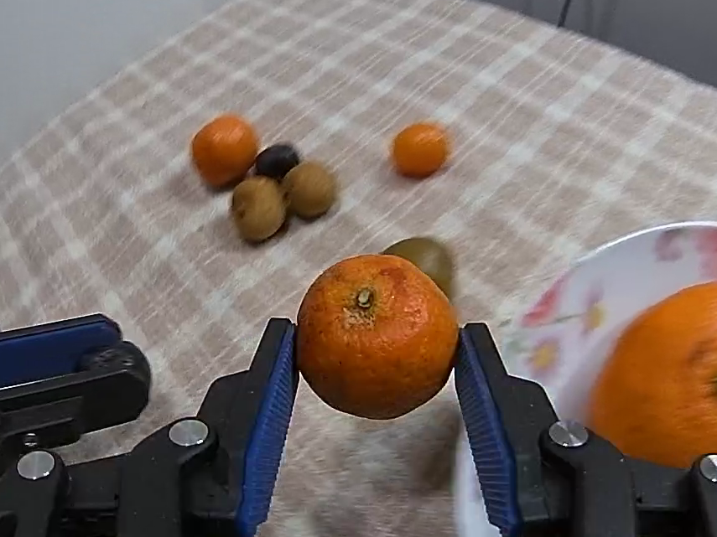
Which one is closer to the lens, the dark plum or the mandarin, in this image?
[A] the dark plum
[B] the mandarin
B
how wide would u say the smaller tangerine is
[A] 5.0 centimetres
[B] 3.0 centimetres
B
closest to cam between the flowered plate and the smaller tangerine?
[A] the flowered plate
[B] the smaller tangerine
A
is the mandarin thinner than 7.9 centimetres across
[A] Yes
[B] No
A
